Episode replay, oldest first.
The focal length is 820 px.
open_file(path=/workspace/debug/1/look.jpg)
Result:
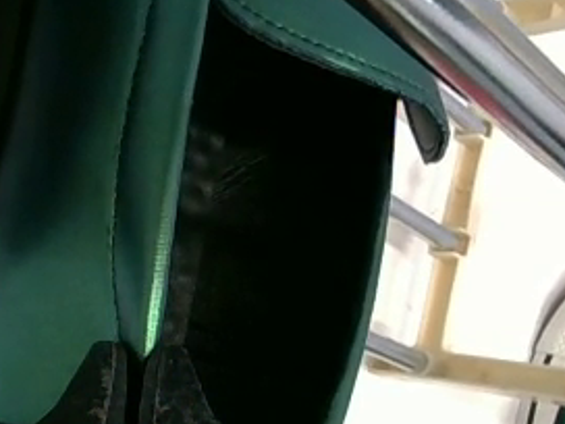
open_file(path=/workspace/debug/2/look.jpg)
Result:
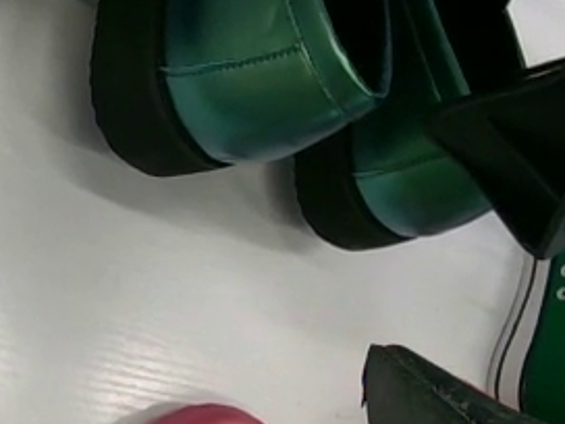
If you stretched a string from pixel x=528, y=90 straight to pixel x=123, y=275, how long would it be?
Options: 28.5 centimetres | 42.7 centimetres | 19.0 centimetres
19.0 centimetres
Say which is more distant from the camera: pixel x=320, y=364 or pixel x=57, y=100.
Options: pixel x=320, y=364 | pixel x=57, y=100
pixel x=320, y=364
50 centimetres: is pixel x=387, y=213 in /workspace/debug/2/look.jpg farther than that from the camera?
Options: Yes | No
No
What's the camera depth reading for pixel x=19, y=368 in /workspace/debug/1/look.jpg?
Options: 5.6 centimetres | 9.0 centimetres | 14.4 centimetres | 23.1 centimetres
14.4 centimetres
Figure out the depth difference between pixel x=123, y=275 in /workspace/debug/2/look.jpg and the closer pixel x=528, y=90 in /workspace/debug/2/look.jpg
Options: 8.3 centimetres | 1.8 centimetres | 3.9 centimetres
8.3 centimetres
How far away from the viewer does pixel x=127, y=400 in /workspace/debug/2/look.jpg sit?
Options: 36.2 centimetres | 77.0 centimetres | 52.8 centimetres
36.2 centimetres
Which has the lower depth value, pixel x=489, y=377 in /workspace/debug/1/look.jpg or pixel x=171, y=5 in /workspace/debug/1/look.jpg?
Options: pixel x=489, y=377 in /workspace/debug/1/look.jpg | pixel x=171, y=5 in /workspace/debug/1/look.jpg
pixel x=171, y=5 in /workspace/debug/1/look.jpg
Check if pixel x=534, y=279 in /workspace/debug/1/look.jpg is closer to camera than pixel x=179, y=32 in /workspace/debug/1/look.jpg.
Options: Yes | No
No
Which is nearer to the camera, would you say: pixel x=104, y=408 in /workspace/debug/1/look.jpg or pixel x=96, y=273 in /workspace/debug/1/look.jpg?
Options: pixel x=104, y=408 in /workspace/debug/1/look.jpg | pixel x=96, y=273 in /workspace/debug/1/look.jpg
pixel x=104, y=408 in /workspace/debug/1/look.jpg
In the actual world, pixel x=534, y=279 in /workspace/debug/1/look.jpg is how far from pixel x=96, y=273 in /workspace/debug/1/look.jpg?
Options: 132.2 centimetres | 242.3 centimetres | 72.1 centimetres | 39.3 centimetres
39.3 centimetres
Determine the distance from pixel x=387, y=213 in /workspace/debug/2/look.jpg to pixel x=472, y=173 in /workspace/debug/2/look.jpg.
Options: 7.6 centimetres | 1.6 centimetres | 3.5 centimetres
7.6 centimetres
